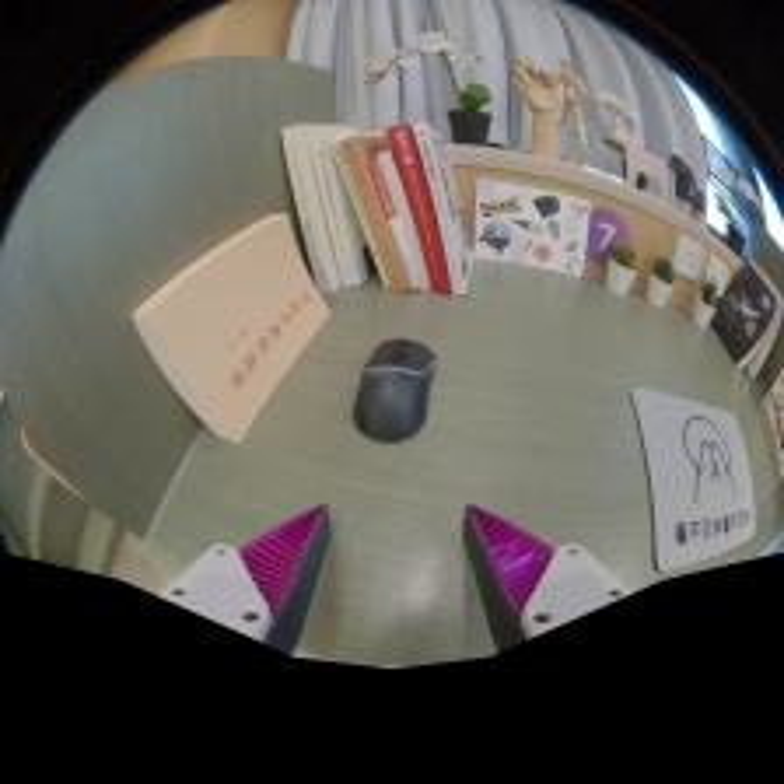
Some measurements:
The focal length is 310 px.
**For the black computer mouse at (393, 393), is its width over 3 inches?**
Nope

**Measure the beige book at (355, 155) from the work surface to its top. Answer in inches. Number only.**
8.4

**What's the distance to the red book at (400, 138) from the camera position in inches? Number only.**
10.1

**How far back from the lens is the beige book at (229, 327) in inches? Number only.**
9.5

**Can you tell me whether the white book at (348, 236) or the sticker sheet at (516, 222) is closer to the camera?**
white book

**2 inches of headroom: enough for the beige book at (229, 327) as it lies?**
Nope

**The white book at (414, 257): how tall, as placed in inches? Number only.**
7.5

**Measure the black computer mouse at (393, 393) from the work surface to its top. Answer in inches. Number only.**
1.5

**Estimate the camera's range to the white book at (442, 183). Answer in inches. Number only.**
11.6

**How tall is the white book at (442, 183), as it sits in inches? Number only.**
8.6

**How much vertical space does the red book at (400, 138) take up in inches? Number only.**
8.8

